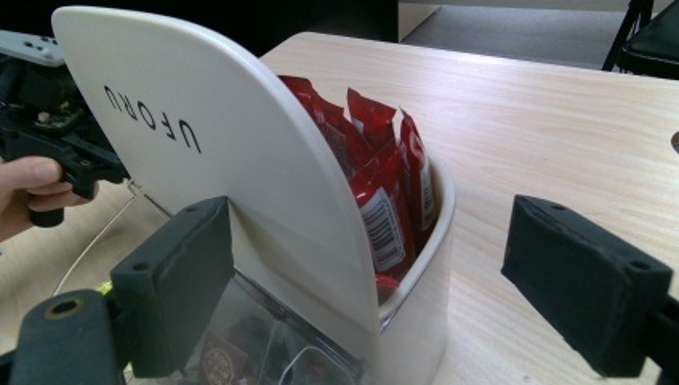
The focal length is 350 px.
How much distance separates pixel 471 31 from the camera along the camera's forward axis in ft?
5.71

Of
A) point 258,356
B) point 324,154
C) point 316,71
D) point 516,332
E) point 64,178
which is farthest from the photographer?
point 316,71

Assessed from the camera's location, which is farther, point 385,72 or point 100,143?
point 385,72

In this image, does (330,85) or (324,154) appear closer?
(324,154)

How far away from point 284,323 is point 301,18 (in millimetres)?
1096

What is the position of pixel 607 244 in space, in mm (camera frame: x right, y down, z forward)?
(51, 10, 66)

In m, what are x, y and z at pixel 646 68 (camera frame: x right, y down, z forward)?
(0.665, -0.268, 0.749)

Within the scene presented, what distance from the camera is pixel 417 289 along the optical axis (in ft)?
0.36

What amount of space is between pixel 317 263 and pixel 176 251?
0.124 ft

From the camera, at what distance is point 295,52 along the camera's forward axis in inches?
21.92

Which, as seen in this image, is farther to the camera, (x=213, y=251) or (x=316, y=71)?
(x=316, y=71)

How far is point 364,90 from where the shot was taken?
0.43 metres

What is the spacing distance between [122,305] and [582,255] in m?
0.09

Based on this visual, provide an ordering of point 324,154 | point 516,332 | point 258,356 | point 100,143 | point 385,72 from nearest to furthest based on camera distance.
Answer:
point 324,154 < point 258,356 < point 516,332 < point 100,143 < point 385,72

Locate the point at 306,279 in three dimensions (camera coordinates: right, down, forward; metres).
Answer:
(-0.010, 0.026, 0.103)

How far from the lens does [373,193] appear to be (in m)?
0.11

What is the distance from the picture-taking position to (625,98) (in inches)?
12.63

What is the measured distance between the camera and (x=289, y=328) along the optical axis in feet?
0.42

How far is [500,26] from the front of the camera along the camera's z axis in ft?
5.59

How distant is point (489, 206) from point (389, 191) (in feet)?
0.63

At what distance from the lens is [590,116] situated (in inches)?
12.44

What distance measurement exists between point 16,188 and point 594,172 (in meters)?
0.45

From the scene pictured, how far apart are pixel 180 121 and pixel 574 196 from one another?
0.915 feet
